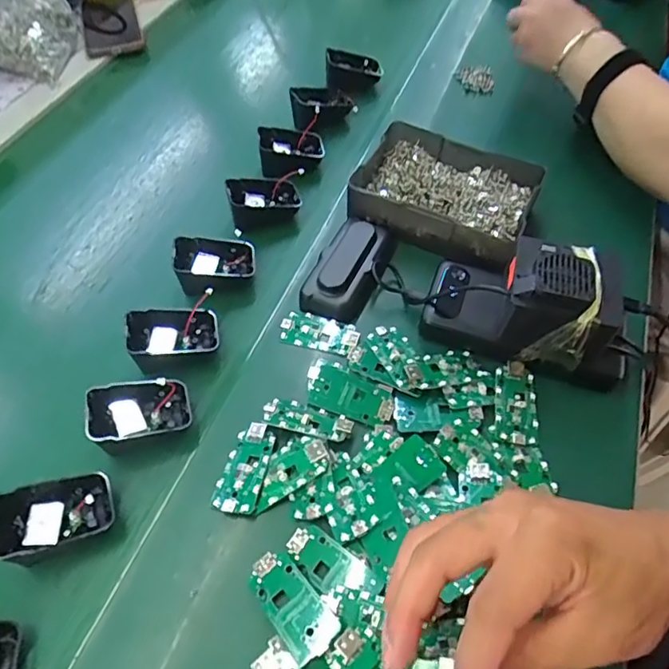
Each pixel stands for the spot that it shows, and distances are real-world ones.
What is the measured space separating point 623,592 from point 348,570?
160mm

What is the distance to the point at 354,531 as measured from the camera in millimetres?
336

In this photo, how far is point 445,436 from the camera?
384 millimetres

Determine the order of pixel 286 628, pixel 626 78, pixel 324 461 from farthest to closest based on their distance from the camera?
pixel 626 78 → pixel 324 461 → pixel 286 628

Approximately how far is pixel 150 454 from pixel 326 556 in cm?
15.4

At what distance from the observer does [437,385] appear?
0.406 metres

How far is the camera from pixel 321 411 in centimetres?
40.1

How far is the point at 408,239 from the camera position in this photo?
1.649 ft

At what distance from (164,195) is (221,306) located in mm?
195

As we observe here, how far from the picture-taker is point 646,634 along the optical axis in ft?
0.740

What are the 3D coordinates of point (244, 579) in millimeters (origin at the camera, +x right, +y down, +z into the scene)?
(-55, 152, 334)

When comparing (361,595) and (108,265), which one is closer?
(361,595)

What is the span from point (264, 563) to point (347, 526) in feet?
0.184

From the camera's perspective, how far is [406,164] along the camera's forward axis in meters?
0.544

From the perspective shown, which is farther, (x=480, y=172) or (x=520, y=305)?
(x=480, y=172)

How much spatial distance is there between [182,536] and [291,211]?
0.313 metres

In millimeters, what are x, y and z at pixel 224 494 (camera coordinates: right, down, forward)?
(-74, 108, 364)

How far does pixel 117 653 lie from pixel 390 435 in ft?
0.703

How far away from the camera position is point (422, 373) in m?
0.408

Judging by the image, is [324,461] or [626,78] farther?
[626,78]

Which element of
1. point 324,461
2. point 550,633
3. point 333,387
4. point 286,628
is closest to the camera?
point 550,633

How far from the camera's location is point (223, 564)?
342 mm

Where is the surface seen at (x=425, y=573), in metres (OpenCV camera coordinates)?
(0.039, 0.104, 0.235)
